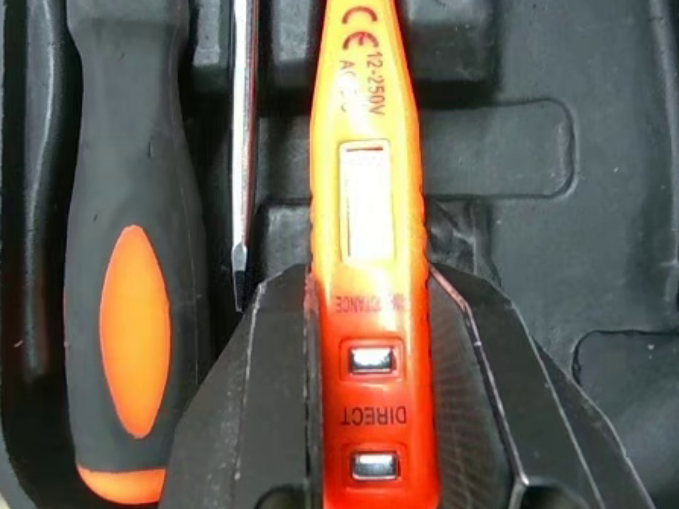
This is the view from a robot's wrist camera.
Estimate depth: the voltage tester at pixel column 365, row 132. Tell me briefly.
Looks like 3.8 inches.
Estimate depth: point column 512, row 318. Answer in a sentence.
I'd say 3.0 inches.
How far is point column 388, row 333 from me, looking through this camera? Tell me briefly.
About 3.5 inches from the camera.
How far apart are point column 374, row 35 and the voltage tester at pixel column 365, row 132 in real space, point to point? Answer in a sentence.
I'd say 0.7 inches.
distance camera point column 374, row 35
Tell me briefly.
3.9 inches, roughly.
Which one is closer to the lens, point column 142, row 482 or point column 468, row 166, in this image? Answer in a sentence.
Point column 142, row 482 is closest.
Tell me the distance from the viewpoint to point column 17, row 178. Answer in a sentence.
That's 4.1 inches.
